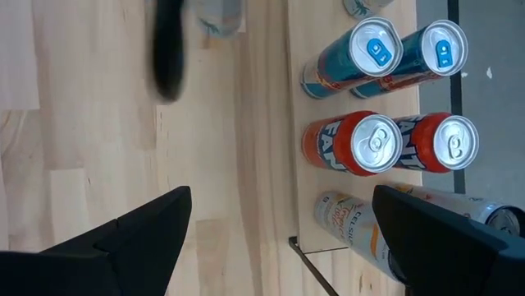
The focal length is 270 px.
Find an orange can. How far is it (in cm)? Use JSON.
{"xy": [353, 142], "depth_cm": 24.6}
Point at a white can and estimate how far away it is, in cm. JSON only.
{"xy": [343, 213], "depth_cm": 29.7}
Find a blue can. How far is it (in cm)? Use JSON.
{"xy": [436, 45], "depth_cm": 24.8}
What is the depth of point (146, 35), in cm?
36.3
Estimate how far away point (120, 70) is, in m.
0.358
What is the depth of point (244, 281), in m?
0.400
